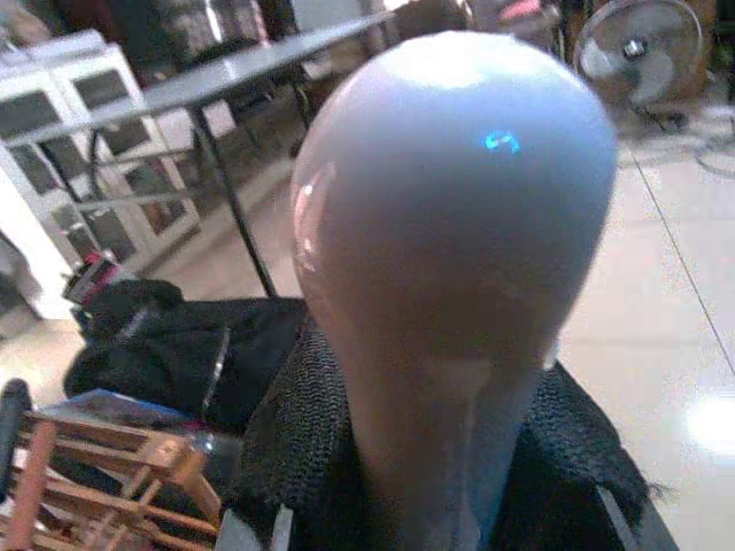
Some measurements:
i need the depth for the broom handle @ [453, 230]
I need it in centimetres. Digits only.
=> 5.7
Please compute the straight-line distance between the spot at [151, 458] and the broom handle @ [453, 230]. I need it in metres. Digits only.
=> 0.485
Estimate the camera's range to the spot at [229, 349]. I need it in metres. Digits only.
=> 0.804
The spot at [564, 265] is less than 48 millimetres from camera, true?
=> No
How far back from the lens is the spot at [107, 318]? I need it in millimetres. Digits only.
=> 1089
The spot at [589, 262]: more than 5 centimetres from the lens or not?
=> Yes
